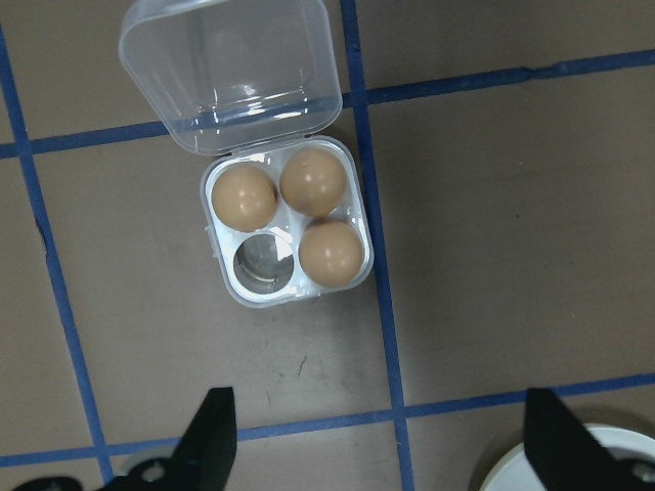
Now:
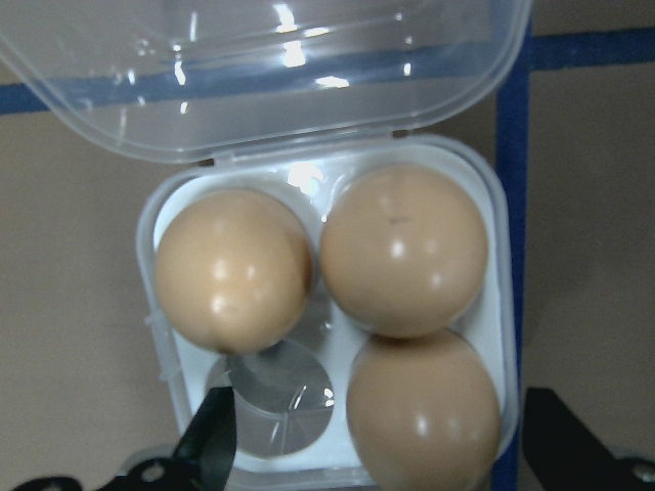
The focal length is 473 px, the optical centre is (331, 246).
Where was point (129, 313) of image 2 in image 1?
[187, 241]
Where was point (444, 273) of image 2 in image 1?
[326, 186]
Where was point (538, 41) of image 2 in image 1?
[369, 91]
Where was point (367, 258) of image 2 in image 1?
[297, 182]
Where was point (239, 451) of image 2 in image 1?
[252, 291]
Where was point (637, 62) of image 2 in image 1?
[412, 97]
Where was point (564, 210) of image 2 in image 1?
[393, 166]
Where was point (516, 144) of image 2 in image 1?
[366, 138]
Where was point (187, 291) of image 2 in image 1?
[229, 203]
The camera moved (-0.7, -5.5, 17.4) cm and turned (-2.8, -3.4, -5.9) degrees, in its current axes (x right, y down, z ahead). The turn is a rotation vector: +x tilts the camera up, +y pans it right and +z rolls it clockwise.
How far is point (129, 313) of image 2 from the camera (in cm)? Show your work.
In image 1: (187, 241)
Lens distortion: small
Without the rotation = (187, 241) rotated by (2.8, 3.4, 5.9) degrees = (219, 205)
Disparity in y = 205 - 313 = -108 px
Pixels from centre = 205 - 246 = -41 px
Depth = (focal length * move down - pixels from centre * move ahead) / disparity = (473 * (-5.5) - (-41) * 17.4) / (-108) = (-2601.5 - (-713.4)) / (-108) = -1888.1 / (-108) = 17.5 cm
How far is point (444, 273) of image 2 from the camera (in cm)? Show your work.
In image 1: (326, 186)
Lens distortion: small
Without the rotation = (326, 186) rotated by (2.8, 3.4, 5.9) degrees = (362, 164)
Disparity in y = 164 - 273 = -109 px
Pixels from centre = 164 - 246 = -82 px
Depth = (focal length * move down - pixels from centre * move ahead) / disparity = (473 * (-5.5) - (-82) * 17.4) / (-109) = (-2601.5 - (-1426.8)) / (-109) = -1174.7 / (-109) = 10.8 cm
